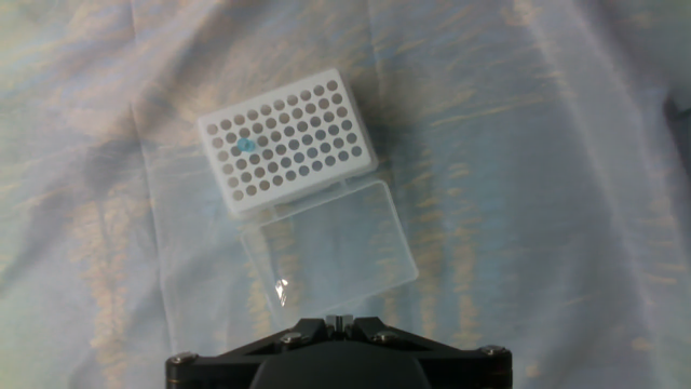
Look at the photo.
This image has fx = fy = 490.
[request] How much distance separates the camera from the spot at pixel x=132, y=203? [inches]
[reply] It's about 16.4 in away.
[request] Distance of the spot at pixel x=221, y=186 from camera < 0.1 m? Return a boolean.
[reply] false
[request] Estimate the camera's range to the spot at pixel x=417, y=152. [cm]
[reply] The spot at pixel x=417, y=152 sits about 42.0 cm away.
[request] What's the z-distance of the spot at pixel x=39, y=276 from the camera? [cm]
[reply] That's 41.8 cm.
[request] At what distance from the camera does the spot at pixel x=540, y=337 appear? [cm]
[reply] Around 42.6 cm.
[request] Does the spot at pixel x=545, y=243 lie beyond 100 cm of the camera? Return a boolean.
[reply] false
